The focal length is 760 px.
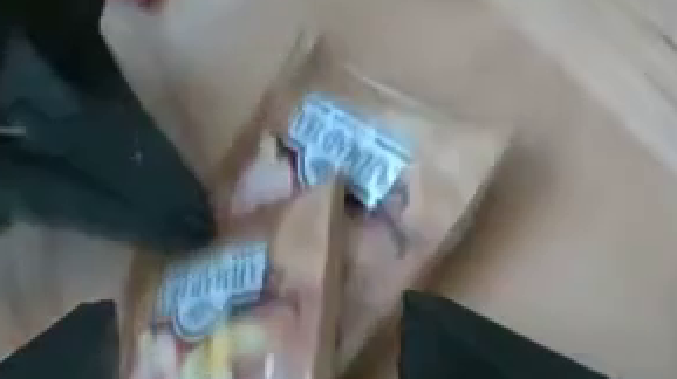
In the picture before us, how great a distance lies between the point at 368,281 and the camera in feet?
0.399

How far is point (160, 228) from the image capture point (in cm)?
14.5

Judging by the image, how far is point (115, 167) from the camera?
0.502 ft

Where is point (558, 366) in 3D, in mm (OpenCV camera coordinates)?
(22, 19, 85)

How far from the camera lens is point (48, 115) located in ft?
0.507

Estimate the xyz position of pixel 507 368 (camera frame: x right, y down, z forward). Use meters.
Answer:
(0.017, 0.019, 0.084)

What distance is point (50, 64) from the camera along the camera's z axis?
15.4cm

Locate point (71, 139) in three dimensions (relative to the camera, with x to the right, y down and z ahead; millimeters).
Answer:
(-57, -11, 154)

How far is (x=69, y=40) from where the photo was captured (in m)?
0.163

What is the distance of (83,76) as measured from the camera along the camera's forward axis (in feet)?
0.519

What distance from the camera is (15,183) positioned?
0.499 feet

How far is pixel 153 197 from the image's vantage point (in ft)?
0.486
